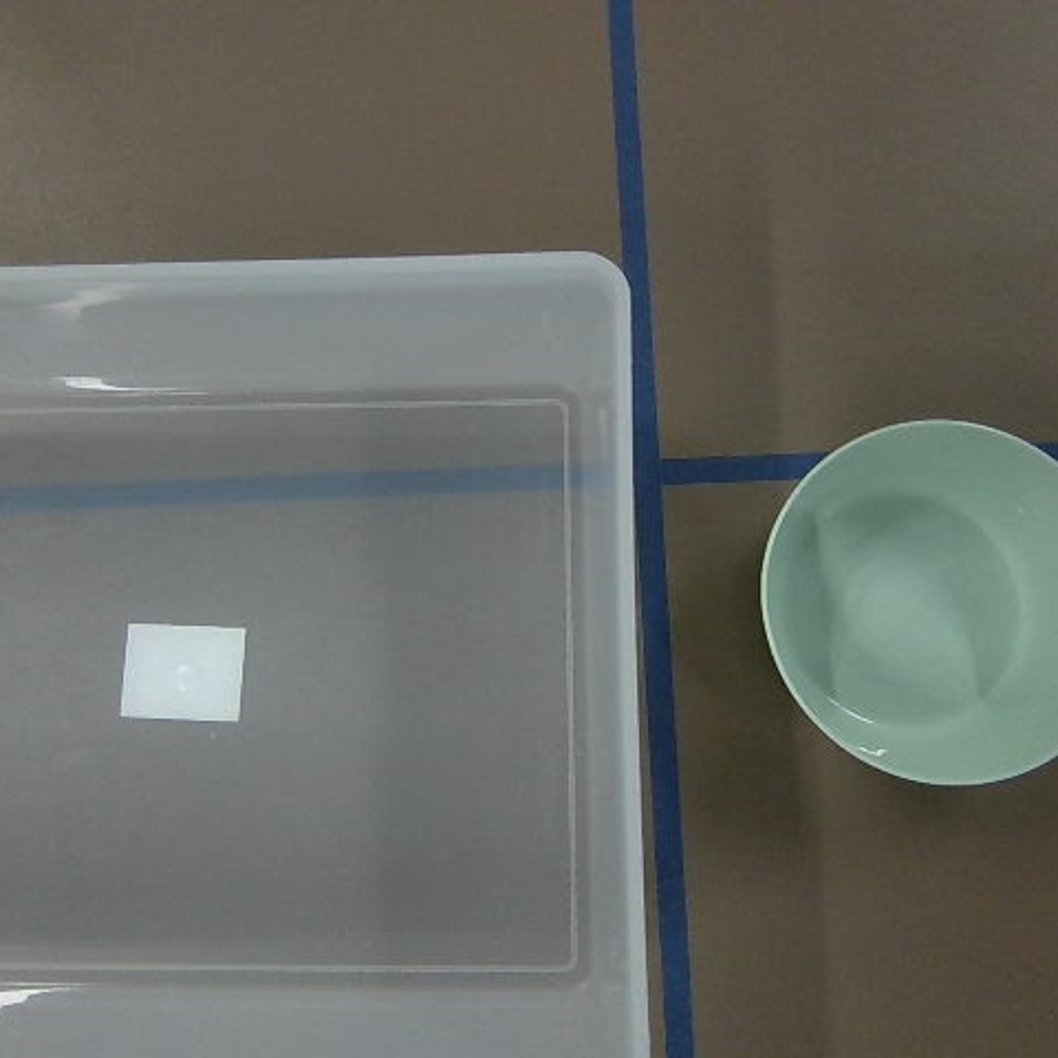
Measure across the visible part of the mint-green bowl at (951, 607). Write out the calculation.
True size ≈ 12.0 cm
Edge pixels: (864, 438), (1028, 767)
Size in pixels = √((1028 − 864)² + (767 − 438)²) = 368 px
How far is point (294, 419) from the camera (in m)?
0.393
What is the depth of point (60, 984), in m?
0.367
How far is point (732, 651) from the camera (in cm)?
37.6
